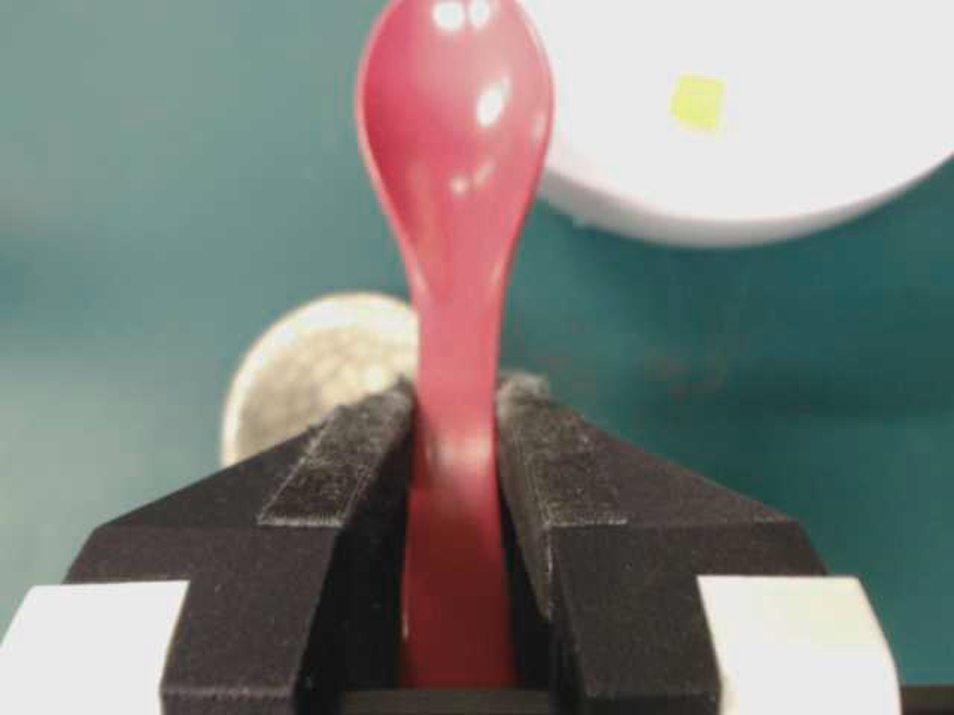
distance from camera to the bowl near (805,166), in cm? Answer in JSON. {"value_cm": 27.0}
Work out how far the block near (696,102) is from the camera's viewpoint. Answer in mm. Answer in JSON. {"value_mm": 275}
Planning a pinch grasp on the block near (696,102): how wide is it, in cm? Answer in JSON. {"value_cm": 1.4}
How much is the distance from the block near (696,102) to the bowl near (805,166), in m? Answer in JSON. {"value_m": 0.035}
